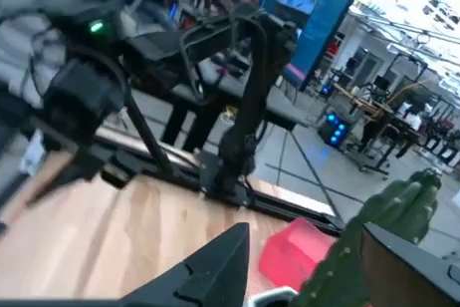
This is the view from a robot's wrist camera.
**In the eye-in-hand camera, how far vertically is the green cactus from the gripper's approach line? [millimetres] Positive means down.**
175

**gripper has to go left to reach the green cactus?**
no

